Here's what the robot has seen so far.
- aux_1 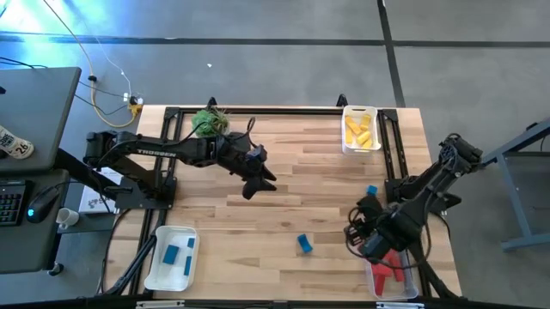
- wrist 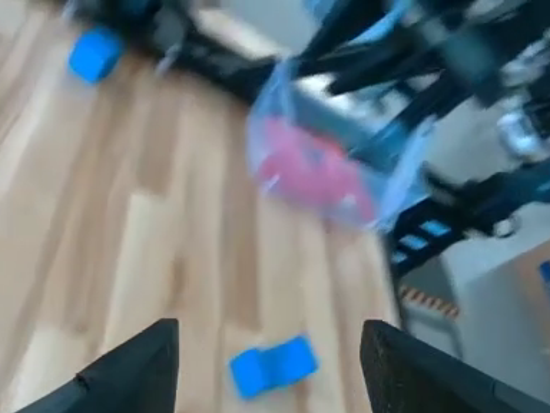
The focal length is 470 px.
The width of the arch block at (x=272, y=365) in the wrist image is 3.3 centimetres.
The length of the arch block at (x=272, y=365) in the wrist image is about 6.6 centimetres.
